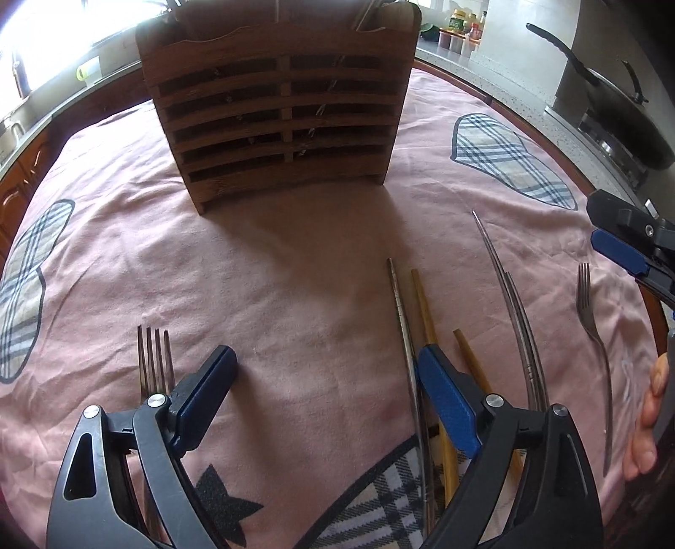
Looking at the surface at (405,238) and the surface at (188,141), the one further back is the surface at (405,238).
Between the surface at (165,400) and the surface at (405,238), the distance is 14.9 cm.
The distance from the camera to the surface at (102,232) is 14.5 cm.
